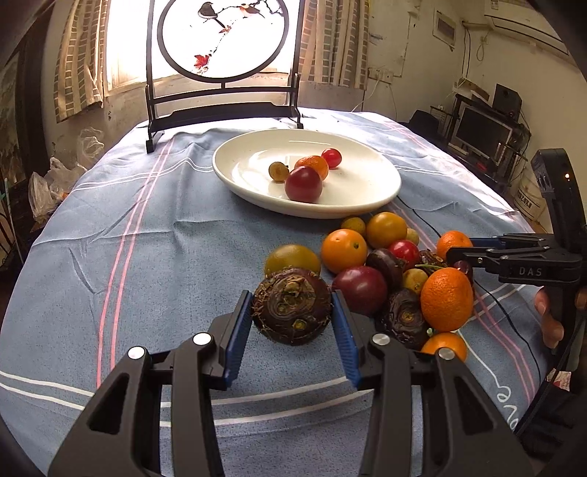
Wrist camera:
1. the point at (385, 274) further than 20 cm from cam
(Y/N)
N.
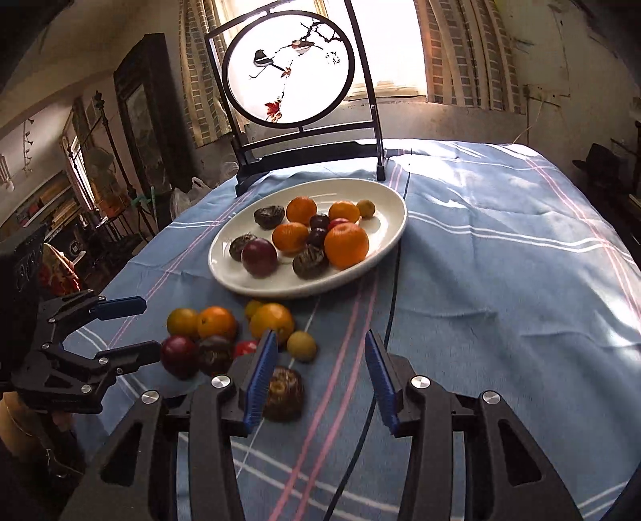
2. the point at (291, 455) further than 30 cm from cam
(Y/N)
N.
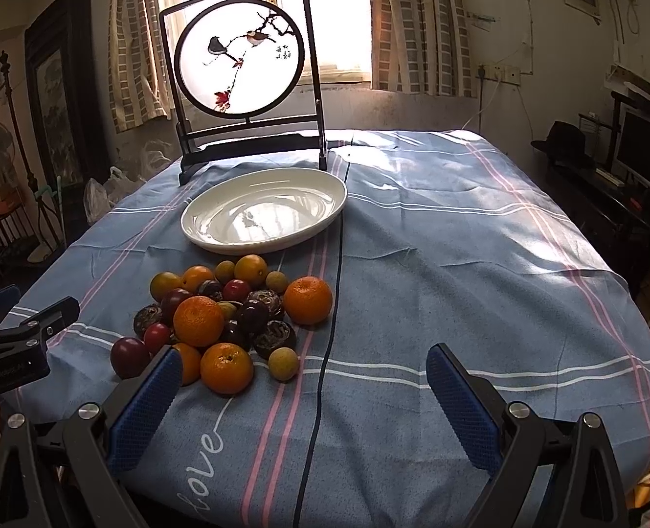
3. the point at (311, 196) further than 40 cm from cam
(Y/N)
Y.
